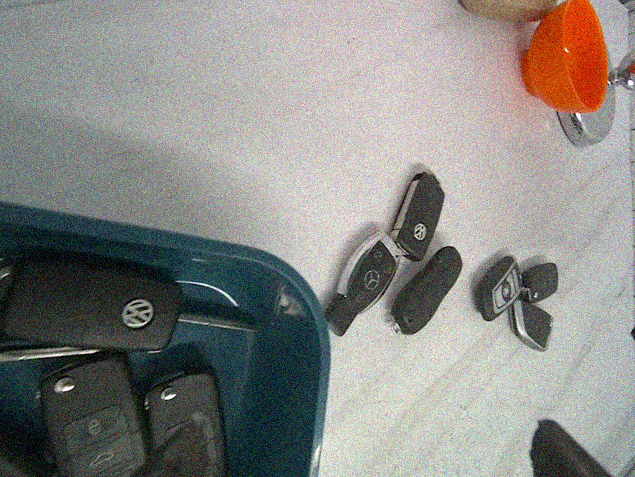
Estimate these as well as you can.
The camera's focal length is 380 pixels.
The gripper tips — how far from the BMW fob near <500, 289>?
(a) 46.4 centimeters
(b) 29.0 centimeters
(b)
